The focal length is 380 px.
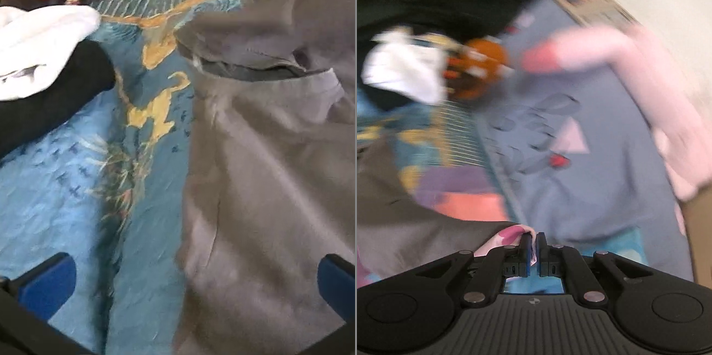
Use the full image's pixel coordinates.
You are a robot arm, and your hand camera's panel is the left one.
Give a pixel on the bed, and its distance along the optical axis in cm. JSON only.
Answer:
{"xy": [36, 197], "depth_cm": 33.8}

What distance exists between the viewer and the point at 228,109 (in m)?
0.311

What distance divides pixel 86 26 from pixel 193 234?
1.088ft

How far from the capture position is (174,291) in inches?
10.09

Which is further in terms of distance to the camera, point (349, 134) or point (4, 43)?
point (4, 43)

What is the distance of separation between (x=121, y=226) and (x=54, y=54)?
19.8cm

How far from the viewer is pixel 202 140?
313mm

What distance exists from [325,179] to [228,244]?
82mm

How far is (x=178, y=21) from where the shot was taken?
49.3 centimetres

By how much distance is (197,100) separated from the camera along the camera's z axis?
13.71 inches

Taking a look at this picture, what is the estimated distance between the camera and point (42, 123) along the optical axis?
0.370 metres

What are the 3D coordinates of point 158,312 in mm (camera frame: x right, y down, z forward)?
(-13, 94, 255)

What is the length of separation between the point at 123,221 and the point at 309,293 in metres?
0.192

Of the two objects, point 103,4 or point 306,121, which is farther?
point 103,4

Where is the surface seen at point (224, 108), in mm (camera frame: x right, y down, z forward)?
(39, -58, 313)

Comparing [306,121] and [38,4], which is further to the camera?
[38,4]

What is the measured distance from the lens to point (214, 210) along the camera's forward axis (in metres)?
0.270

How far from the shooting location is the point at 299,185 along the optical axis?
0.257 meters
